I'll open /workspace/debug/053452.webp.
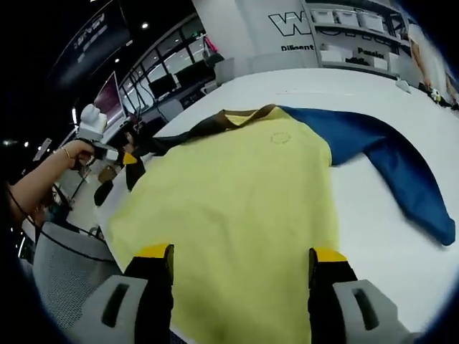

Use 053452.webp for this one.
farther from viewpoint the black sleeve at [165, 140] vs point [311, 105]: The black sleeve at [165, 140]
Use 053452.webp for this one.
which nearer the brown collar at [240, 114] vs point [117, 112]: The brown collar at [240, 114]
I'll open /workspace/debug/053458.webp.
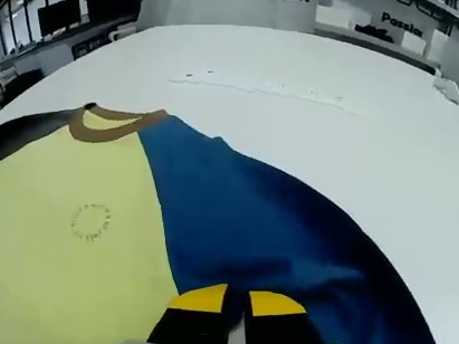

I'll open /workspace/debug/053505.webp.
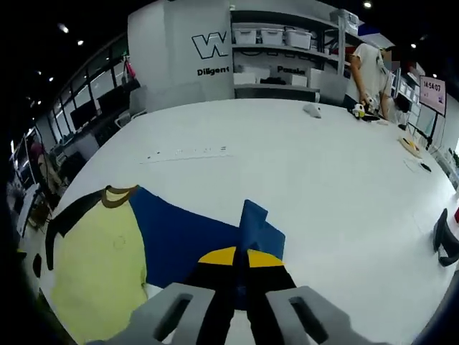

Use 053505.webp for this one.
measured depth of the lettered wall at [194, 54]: 66.9 in
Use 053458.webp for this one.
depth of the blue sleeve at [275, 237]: 5.4 in
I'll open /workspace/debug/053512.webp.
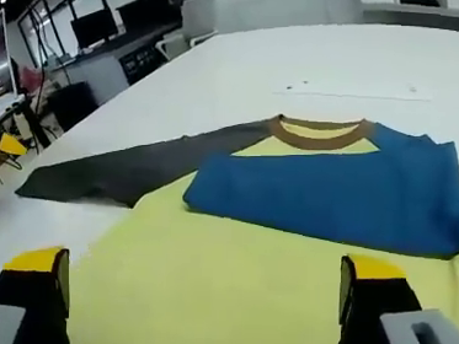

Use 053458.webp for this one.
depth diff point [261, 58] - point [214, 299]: 13.3 in
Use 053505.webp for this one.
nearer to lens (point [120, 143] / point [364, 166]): Point [364, 166]
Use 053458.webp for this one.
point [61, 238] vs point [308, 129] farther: Point [308, 129]
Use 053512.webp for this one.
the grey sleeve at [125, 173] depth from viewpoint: 13.3 in
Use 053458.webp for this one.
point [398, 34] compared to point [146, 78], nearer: Point [146, 78]
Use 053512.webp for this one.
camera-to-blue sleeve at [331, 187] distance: 9.5 in
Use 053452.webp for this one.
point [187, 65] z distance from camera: 111.7 in
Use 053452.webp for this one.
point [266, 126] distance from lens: 10.9 in
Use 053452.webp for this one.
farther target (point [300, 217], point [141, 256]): Point [300, 217]
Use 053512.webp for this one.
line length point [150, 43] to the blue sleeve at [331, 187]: 92.1 in
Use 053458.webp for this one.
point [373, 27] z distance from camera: 55.4 in
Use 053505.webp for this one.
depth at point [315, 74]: 58.2 in
